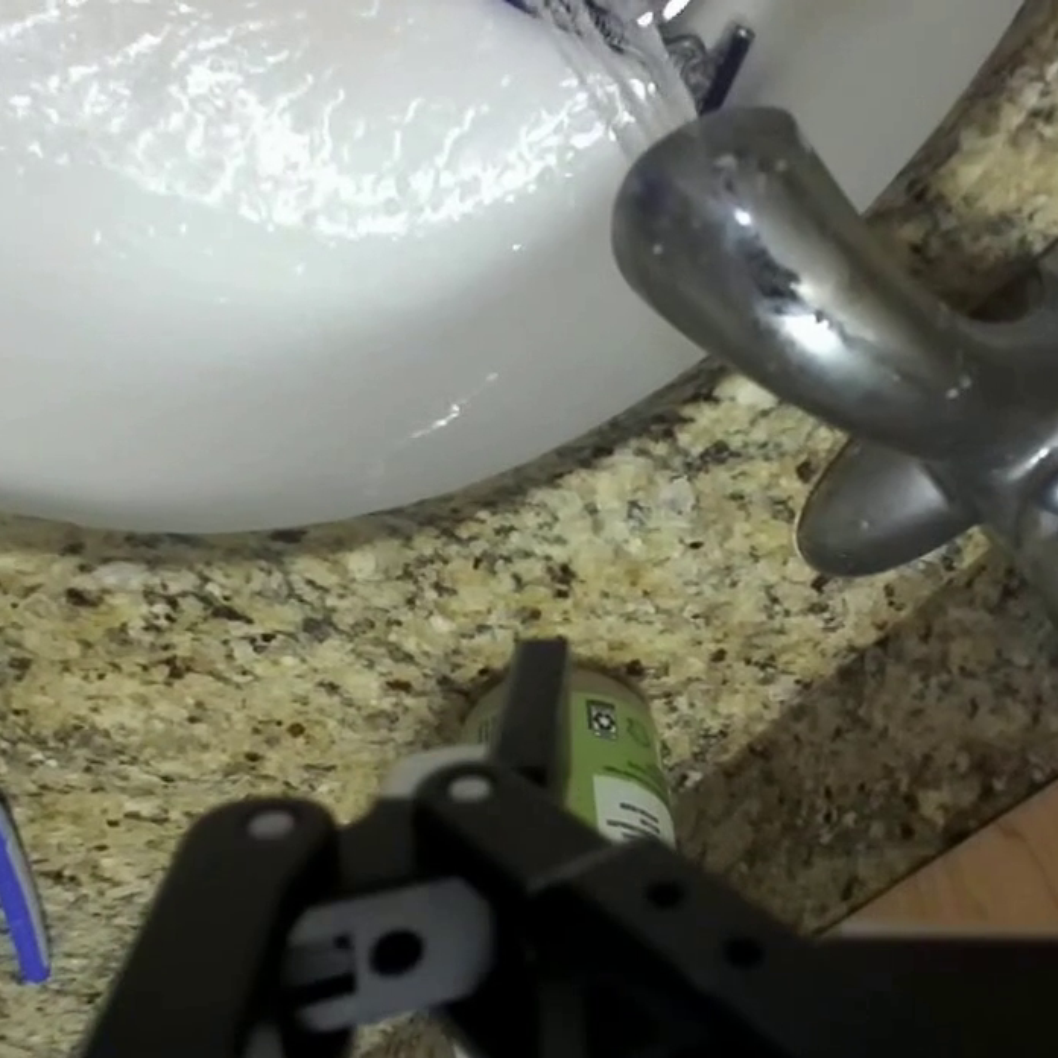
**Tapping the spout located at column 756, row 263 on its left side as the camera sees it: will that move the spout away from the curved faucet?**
no

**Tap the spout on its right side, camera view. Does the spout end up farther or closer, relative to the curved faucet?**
farther

